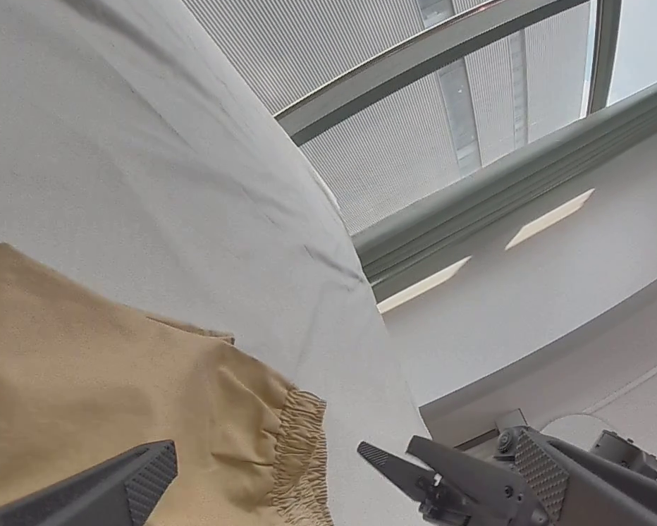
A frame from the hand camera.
1. Tell me which of point column 581, row 117 and point column 301, row 4 is more distant from the lens.
point column 581, row 117
2. Tell me which of point column 48, row 59 and point column 187, row 407 is more distant from the lens.
point column 48, row 59
3. Tell me which of point column 483, row 96 and point column 512, row 21 is more distant from the lens.
point column 483, row 96
